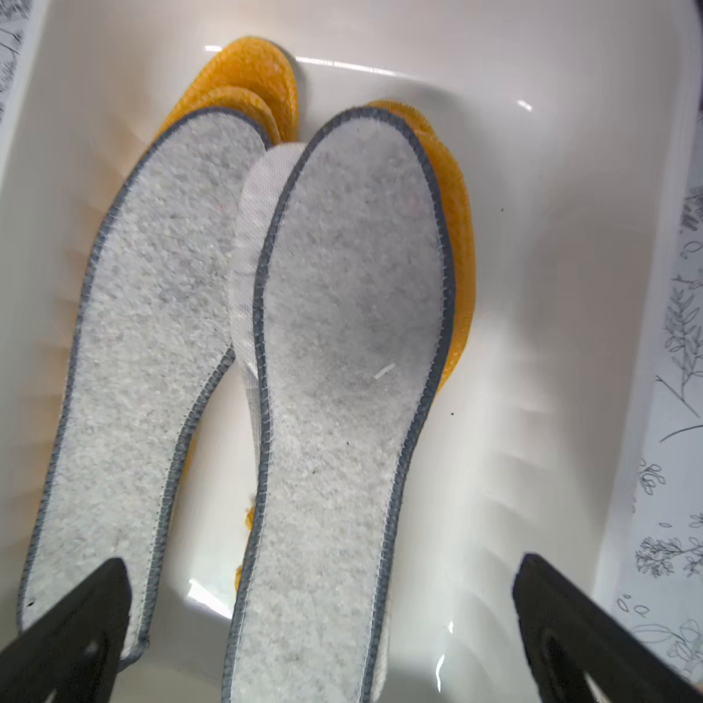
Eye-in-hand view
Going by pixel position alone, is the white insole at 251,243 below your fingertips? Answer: no
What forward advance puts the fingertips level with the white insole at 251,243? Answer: about 11.7 centimeters
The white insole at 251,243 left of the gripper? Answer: yes
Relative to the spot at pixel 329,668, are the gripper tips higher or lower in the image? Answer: higher
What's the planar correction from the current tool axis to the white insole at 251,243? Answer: left: 3.2 centimeters / up: 5.0 centimeters
